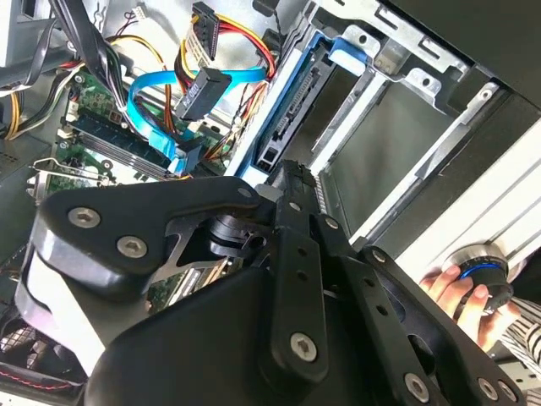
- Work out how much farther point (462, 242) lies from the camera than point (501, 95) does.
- 259 mm
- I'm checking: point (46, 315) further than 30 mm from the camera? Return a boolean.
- true
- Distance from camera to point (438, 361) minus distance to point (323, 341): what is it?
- 24 mm
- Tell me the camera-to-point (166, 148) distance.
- 146 mm
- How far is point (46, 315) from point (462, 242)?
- 435 mm
